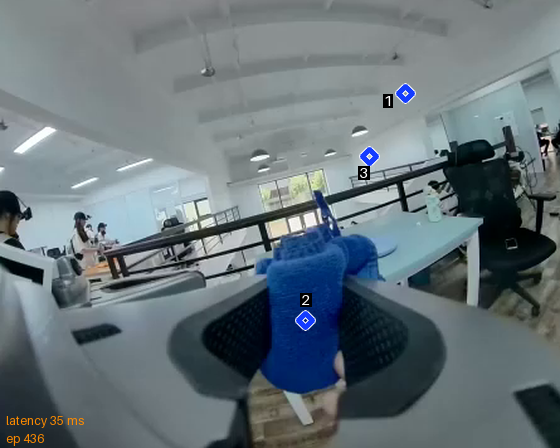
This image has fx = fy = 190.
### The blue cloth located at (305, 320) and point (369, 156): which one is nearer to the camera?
blue cloth located at (305, 320)

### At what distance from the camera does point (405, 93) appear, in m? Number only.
3.64

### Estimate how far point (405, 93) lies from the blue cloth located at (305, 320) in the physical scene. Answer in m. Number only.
6.07

